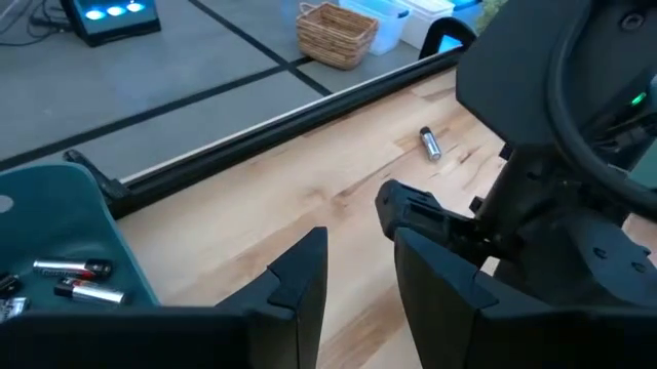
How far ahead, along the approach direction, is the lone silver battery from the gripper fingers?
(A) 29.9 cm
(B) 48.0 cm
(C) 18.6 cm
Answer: (A) 29.9 cm
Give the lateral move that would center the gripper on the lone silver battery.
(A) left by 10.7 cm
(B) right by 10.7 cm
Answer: (B) right by 10.7 cm
